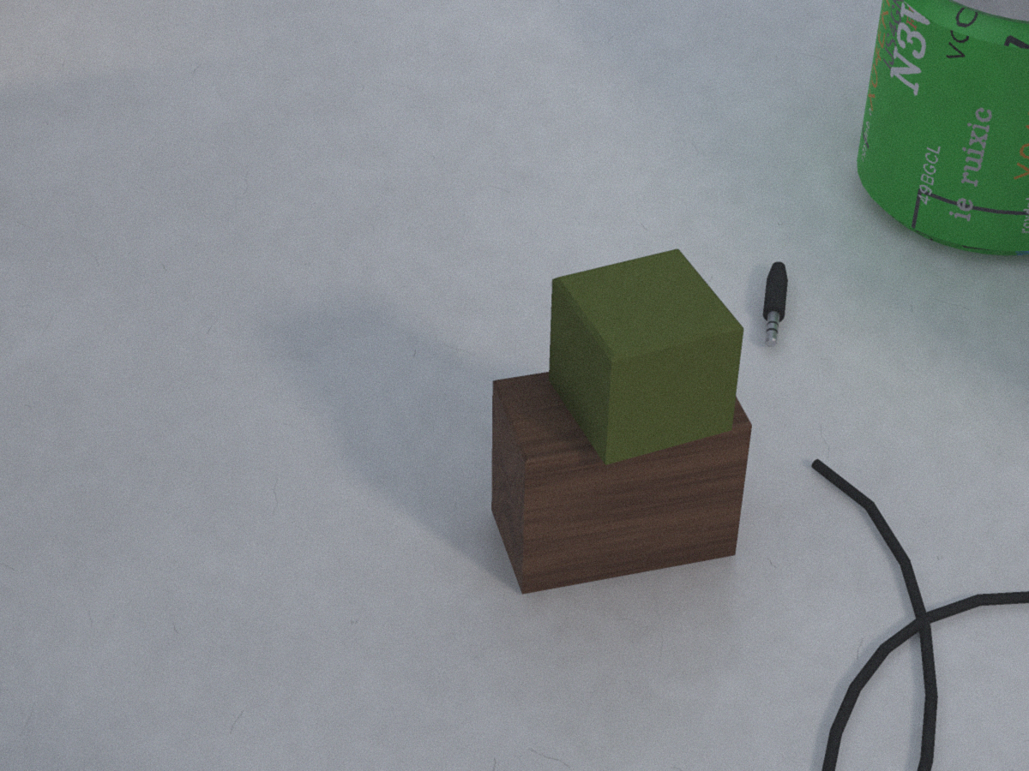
How far is the block seen at (601, 505) from me, looking through this camera? Answer in a sentence.
It's about 44.8 cm away.
How far is the plug seen at (774, 301) from me, looking through this camera? Answer in a sentence.
It's about 54.6 cm away.
How far is the spot at (910, 55) from me, looking through this camera? Answer in a sentence.
It's about 54.9 cm away.
How far is the spot at (618, 500) from me, looking through this camera? Answer in a sentence.
It's about 44.8 cm away.
How far is the spot at (1004, 313) from me, looking through this camera? Answer in a sentence.
It's about 55.4 cm away.
How far is the spot at (609, 353) from me, looking through this camera? Answer in a sentence.
It's about 41.0 cm away.
The spot at (762, 405) is how far from the camera? Answer in a sentence.
It's 51.9 cm away.
